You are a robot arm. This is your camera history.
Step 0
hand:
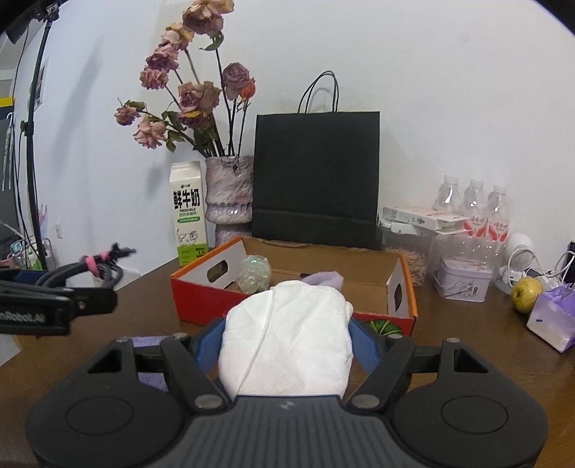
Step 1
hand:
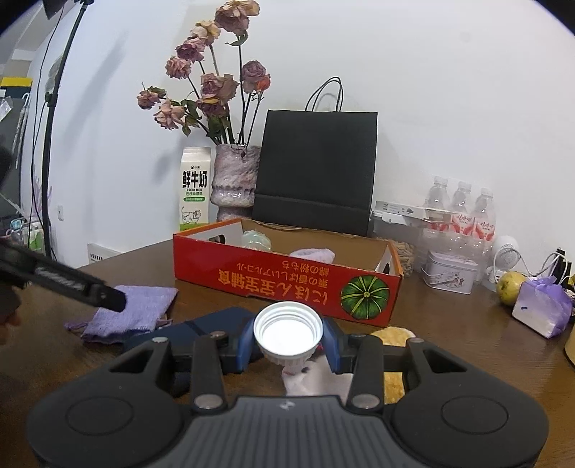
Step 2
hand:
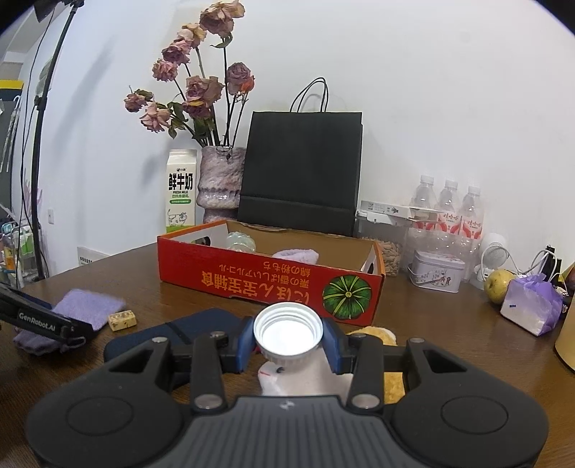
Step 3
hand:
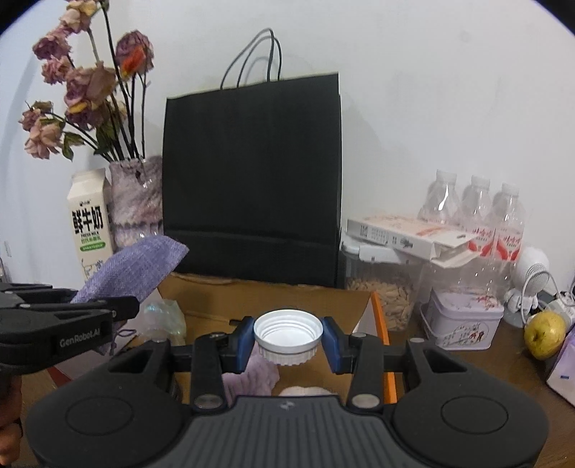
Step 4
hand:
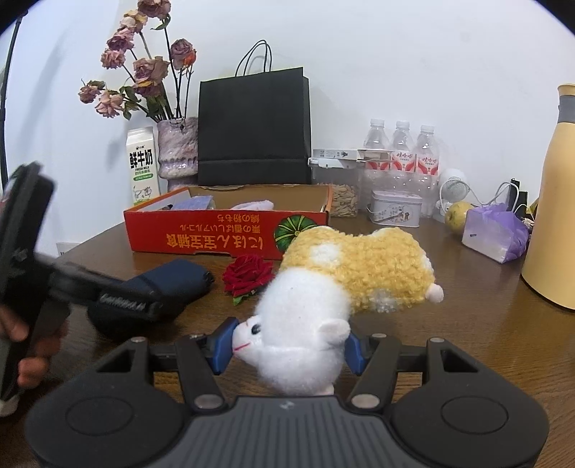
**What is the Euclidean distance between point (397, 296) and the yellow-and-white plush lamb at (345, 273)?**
Around 33 millimetres

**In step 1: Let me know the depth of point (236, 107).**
Around 622 millimetres

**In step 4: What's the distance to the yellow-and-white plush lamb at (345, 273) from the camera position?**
Around 140 millimetres

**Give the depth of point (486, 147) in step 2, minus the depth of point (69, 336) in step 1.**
270 millimetres

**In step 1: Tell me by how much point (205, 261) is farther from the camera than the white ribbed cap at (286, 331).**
Around 240 millimetres

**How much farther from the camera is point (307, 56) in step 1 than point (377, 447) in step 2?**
521 millimetres

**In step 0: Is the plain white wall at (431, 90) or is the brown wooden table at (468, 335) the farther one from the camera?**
The plain white wall

